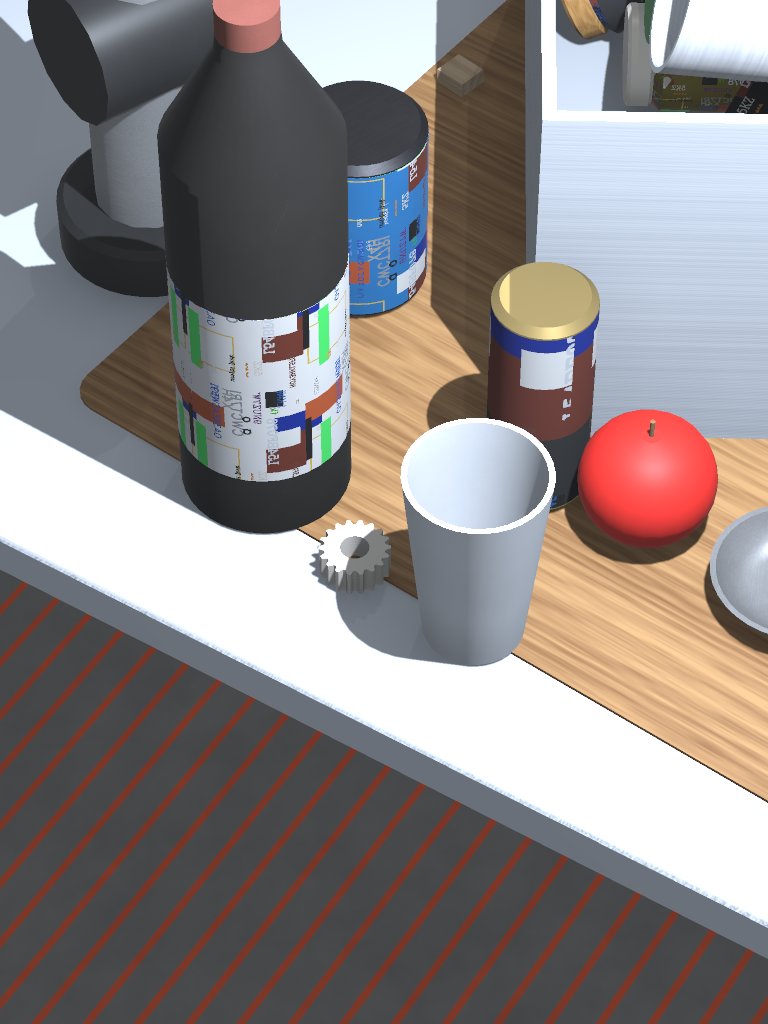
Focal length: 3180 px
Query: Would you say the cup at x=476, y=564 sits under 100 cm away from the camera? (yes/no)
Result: no
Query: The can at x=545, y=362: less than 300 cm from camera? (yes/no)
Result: yes
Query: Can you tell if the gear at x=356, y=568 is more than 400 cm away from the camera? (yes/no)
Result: no
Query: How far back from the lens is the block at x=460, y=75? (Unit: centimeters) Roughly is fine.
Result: 183 cm
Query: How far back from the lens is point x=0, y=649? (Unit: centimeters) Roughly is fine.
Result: 275 cm
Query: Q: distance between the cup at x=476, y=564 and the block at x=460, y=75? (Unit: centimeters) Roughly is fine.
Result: 44 cm
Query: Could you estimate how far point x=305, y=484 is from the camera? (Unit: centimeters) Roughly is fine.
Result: 160 cm
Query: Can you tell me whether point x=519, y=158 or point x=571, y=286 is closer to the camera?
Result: point x=571, y=286
